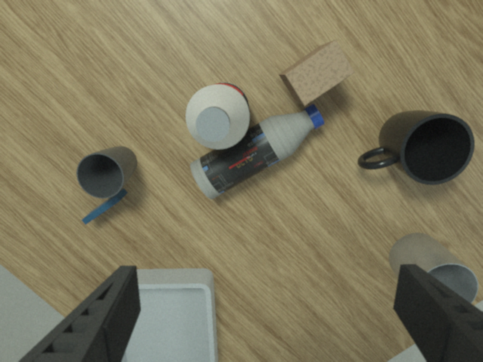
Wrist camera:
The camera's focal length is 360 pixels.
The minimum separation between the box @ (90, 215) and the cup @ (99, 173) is 1.4 cm.
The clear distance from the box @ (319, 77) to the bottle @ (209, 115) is 5.0 cm.
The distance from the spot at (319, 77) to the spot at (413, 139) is 19.0 cm.
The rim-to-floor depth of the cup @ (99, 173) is 7.3 cm.
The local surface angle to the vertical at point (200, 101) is 30°.
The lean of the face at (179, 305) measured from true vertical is 90°.
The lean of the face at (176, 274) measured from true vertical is 0°.
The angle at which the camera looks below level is 73°.
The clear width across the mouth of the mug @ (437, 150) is 7.4 cm.
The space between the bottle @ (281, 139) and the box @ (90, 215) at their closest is 11.0 cm.
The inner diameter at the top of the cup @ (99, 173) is 5.4 cm.
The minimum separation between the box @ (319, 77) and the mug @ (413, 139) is 9.0 cm.
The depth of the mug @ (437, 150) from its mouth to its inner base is 8.4 cm.
